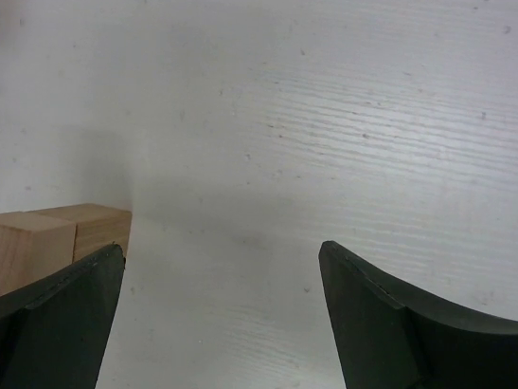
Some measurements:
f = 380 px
The sideways correction needed to align the end effector with the small tan block at (11, 250) is eight centimetres to the left.
